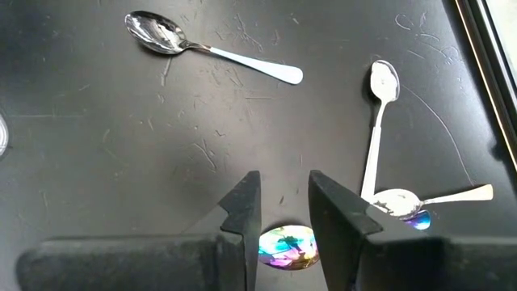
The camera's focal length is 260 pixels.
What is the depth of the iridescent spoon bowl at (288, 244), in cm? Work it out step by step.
Real size ≈ 4.5 cm
Edges: (288, 225), (288, 269)
Size in the image = 269 - 225 = 44 px
Depth = focal length × real size / size in the image = 260 × 4.5 / 44 = 26.6 cm
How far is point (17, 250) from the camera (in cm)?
21.5
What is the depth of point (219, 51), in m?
0.257
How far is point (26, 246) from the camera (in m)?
0.216
